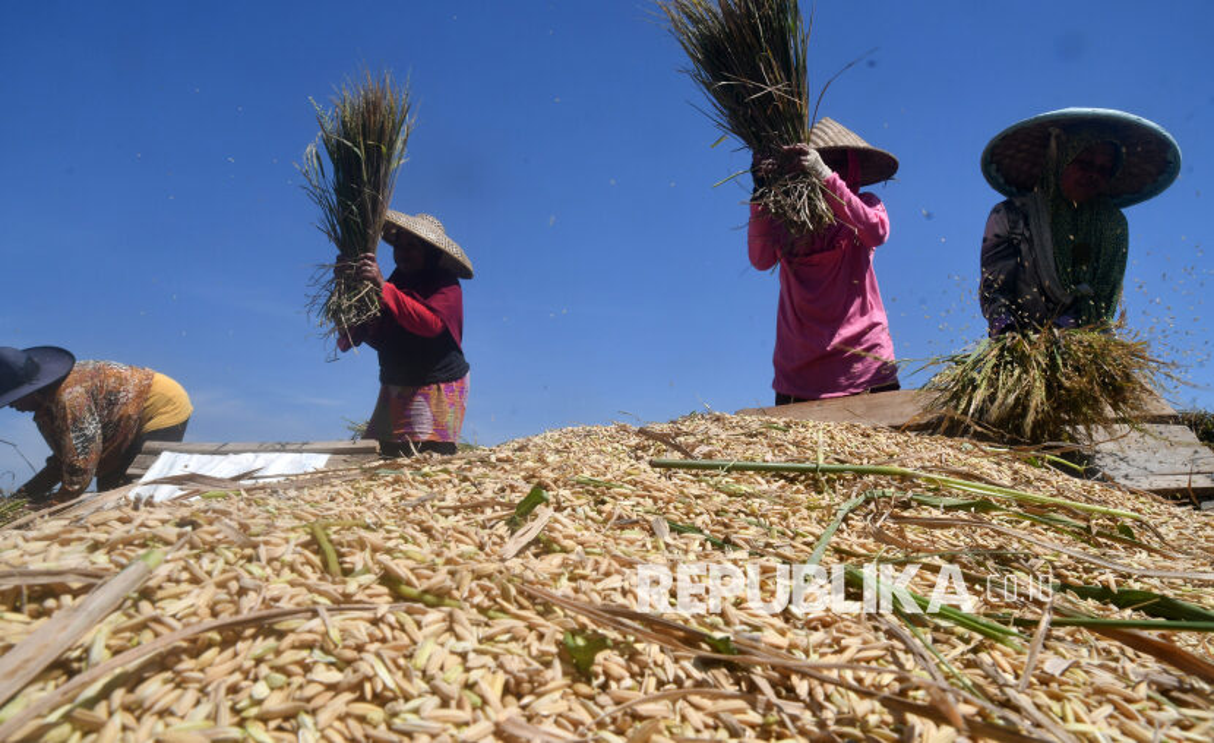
The point at (742, 32) sits 8.1 ft from the camera.
Seen from the camera, the farmer in pink shirt near (830, 274) lies at a depth of 8.4 ft.
From the camera's viewpoint, the farther of the dark wide-brimmed hat near (1107, 123) and the point at (948, 631) is the dark wide-brimmed hat near (1107, 123).
In the real scene, the dark wide-brimmed hat near (1107, 123) and the farmer in pink shirt near (830, 274) are separated by 3.4 ft, point to point.
Judging by eye, the point at (493, 617) is 3.5 ft from the camera.
The Euclidean distance from the point at (948, 631) to the point at (493, 617) measures 2.1 ft.
